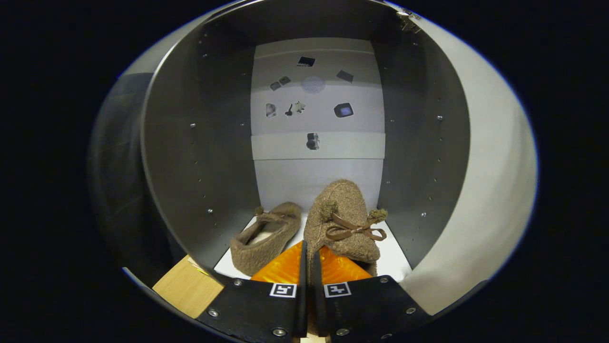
[INFO] white floor pixel: (395, 257)
[INFO] can see the white back panel: true
[INFO] farther one between the spot at pixel (319, 120) and the spot at pixel (256, 186): the spot at pixel (256, 186)
